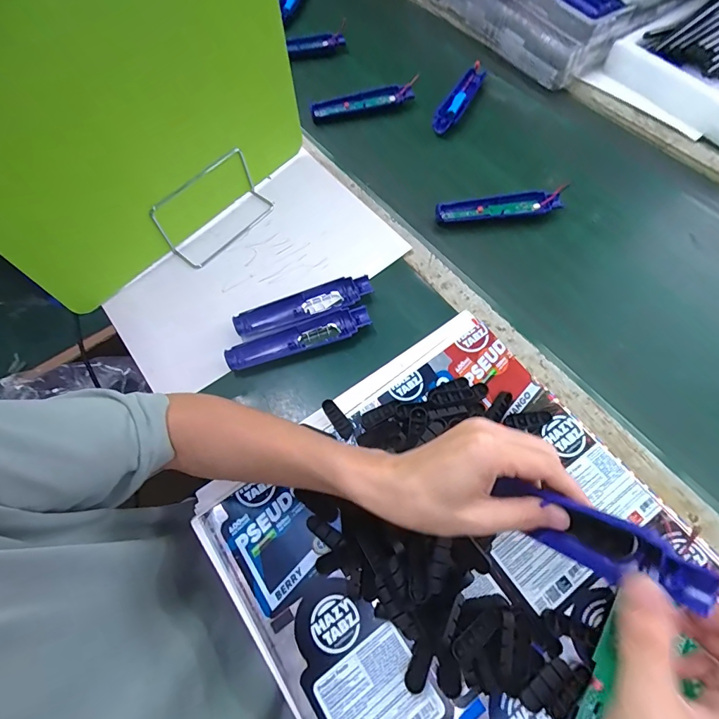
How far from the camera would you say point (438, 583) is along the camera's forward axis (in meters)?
0.34

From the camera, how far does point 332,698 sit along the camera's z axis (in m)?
0.34

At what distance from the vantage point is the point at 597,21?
2.090ft

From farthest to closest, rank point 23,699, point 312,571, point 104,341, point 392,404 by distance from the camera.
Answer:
point 104,341, point 392,404, point 312,571, point 23,699

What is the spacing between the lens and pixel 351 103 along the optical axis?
68.3 cm

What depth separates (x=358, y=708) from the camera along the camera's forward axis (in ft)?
1.11

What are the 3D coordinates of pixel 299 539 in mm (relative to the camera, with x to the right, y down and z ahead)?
(-58, 174, 396)

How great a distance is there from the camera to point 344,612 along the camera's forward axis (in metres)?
0.37

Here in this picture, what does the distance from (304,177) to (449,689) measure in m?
0.63

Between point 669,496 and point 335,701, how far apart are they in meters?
0.37

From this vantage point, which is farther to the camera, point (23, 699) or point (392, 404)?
point (392, 404)

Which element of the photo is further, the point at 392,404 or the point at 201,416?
the point at 392,404

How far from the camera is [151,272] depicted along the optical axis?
1.822 feet

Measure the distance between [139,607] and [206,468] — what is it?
4.71 inches

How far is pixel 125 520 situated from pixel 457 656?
0.32m

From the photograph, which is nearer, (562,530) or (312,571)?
(562,530)

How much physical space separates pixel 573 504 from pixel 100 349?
100.9 cm

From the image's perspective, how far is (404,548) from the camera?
0.36 metres

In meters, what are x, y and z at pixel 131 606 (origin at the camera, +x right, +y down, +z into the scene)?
(-0.183, 0.199, 0.329)

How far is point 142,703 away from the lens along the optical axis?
0.29 metres

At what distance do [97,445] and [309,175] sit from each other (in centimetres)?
47.5

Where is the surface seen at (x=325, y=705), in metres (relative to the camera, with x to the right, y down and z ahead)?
(-0.028, 0.285, 0.337)

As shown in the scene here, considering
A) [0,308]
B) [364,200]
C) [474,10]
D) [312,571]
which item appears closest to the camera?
[312,571]
